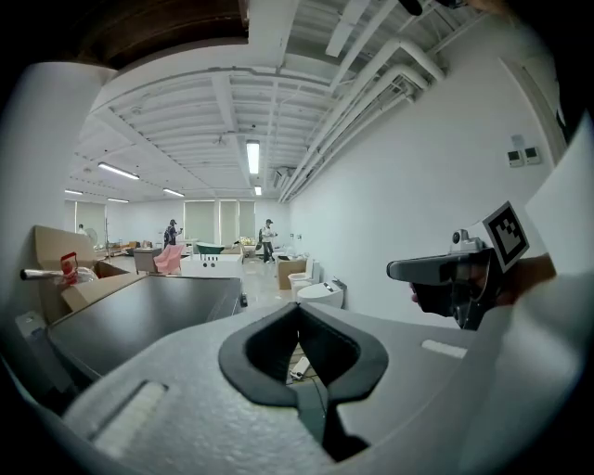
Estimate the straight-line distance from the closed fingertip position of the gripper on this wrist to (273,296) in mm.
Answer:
2965

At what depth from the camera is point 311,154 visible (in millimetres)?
2032

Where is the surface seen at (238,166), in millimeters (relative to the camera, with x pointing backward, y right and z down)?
(-3239, -1485, -1746)

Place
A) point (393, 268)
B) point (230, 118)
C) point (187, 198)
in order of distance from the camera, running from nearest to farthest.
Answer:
1. point (393, 268)
2. point (230, 118)
3. point (187, 198)

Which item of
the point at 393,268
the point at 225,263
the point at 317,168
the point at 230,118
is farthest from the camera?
the point at 225,263

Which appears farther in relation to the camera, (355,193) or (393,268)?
(355,193)

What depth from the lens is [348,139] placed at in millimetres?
1579

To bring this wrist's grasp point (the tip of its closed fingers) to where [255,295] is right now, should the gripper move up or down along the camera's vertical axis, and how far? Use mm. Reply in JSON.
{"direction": "down", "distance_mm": 1234}

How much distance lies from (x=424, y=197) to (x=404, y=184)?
0.819ft

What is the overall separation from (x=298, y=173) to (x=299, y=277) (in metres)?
2.239

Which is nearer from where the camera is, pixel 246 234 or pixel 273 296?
pixel 273 296

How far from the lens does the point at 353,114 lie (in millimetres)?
1131

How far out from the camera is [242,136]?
2006 millimetres

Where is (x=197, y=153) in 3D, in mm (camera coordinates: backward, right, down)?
(-2382, -2107, -1733)

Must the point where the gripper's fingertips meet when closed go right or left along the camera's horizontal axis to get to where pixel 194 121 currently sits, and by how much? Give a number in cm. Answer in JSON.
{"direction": "left", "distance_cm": 149.3}

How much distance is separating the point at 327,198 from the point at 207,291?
2509 mm

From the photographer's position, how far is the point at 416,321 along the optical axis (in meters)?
0.907

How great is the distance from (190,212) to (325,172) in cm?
491.9

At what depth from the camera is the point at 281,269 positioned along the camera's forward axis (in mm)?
2986

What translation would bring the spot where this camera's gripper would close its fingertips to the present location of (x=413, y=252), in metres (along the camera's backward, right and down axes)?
(-0.909, 1.019, 0.106)

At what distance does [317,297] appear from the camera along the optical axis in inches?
70.27

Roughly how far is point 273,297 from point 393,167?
9.486 ft

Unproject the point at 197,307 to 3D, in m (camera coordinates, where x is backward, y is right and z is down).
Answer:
(-0.361, -0.312, 0.231)

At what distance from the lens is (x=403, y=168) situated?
3.472 feet

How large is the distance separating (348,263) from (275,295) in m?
1.698

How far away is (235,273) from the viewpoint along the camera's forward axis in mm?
3311

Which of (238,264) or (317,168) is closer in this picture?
(317,168)
